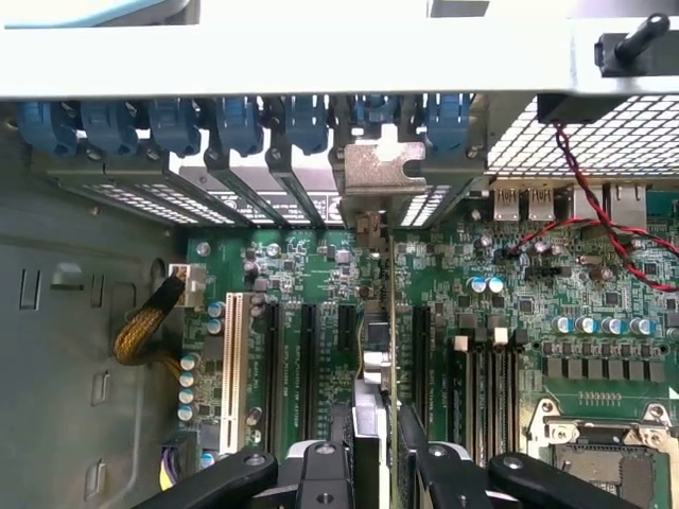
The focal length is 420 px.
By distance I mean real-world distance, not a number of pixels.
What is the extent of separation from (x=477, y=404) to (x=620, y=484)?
0.271ft

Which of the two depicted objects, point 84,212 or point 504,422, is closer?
point 84,212

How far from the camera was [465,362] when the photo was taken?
0.214 metres

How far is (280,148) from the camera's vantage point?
132mm

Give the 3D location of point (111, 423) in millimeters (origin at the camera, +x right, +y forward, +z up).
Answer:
(-104, 189, -75)

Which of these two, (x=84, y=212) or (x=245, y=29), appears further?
(x=84, y=212)

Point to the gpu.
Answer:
(392, 317)

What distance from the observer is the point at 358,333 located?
0.233 metres

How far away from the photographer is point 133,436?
205 mm

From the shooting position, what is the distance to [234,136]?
0.401 ft

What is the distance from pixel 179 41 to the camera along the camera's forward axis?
92 millimetres

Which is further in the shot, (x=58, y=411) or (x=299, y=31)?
(x=58, y=411)

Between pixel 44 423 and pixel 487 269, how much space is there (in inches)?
8.41

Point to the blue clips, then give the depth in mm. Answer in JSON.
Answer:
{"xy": [308, 122], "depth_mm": 120}

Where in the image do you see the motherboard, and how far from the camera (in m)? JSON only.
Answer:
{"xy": [530, 298], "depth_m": 0.229}

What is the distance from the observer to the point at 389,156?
13.0 cm

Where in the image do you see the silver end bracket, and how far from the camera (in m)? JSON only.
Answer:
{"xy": [375, 176], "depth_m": 0.131}

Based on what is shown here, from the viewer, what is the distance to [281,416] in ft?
0.761

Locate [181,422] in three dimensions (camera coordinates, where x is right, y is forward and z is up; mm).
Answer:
(-88, 233, -92)

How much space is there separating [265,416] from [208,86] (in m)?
0.189

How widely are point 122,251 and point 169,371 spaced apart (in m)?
0.080
